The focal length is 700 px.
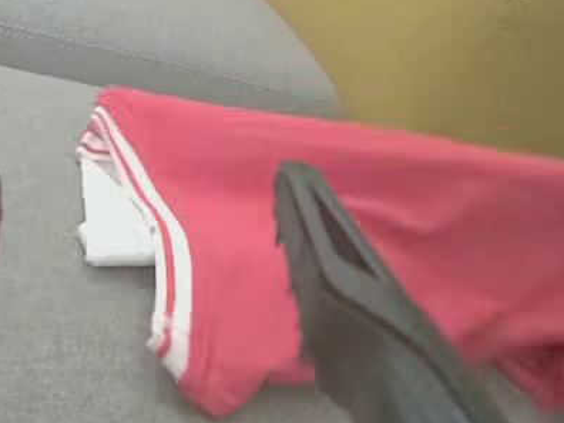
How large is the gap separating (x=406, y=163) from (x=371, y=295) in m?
0.253

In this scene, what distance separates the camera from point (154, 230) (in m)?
0.303

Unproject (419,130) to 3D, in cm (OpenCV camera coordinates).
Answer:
(14.6, -9.1, 80.2)

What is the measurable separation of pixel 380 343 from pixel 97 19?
2.012 feet

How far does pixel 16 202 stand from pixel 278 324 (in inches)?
5.02

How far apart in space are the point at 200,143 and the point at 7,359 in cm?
14.4

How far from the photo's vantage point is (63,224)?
30.8 cm

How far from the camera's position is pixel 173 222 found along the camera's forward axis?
304 millimetres

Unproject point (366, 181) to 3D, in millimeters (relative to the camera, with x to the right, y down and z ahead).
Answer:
(37, -14, 332)

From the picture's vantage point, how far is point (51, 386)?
24.1cm

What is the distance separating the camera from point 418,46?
793 millimetres

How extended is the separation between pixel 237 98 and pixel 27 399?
50.4 cm

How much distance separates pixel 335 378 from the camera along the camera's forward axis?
0.089 m

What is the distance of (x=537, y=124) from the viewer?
0.816 m

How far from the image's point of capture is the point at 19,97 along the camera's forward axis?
1.290 ft

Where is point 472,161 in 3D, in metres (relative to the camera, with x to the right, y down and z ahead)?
(0.082, -0.023, 0.329)

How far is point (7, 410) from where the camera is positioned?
0.226 meters
